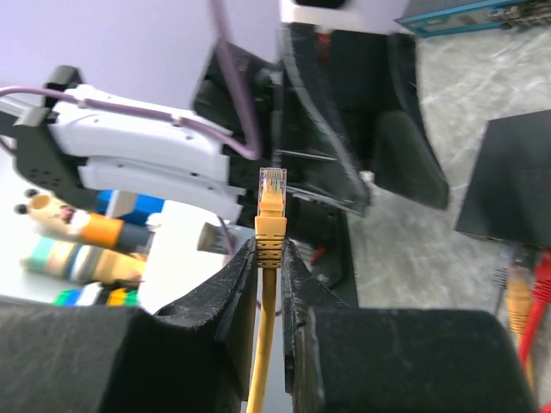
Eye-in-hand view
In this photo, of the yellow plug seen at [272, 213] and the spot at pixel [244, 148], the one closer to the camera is the yellow plug seen at [272, 213].
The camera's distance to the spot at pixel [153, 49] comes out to 591 millimeters.
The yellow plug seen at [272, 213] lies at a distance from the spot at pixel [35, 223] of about 2963 millimeters.
